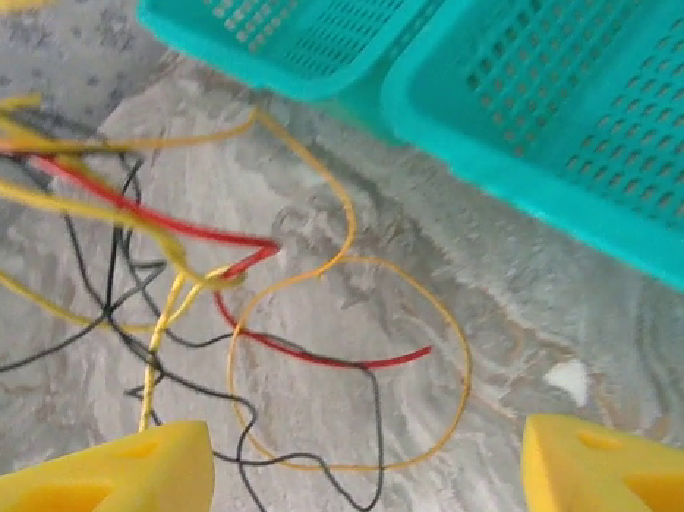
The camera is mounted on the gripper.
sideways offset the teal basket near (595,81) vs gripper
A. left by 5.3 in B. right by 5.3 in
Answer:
B
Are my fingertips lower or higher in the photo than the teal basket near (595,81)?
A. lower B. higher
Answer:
A
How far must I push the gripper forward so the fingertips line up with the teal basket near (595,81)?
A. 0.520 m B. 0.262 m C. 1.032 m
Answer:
B
